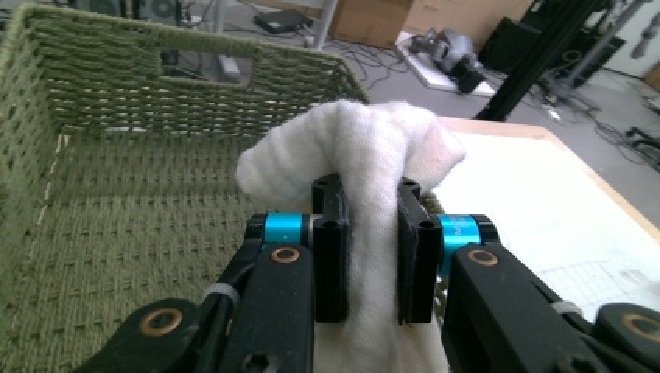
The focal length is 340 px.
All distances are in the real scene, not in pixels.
- point (x=640, y=95) distance from point (x=517, y=98): 3.92 m.
- sensor-to-point (x=517, y=98) distance: 1.44 m.
- camera-to-point (x=17, y=154) distance: 0.21 m.
- point (x=147, y=252) distance from viewpoint: 0.26 m.
- nearer the camera, point (x=399, y=22) or point (x=640, y=95): Point (x=399, y=22).
- point (x=403, y=72) depth (from camera): 2.37 m.
- point (x=614, y=27) depth: 2.95 m.
- spatial distance point (x=403, y=72) to point (x=147, y=252): 2.37 m.
